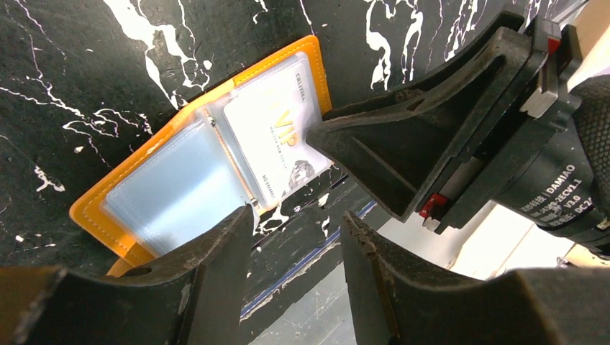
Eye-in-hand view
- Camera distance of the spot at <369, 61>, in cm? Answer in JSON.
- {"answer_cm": 23.3}
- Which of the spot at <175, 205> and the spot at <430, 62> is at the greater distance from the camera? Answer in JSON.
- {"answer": "spot at <430, 62>"}
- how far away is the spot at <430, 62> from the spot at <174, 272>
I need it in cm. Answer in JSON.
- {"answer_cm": 29.0}
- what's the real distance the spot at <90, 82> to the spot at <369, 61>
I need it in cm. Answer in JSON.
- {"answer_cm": 18.0}
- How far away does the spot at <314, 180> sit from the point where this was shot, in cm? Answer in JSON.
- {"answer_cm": 26.1}
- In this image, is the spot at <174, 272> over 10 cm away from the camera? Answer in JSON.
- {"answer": false}
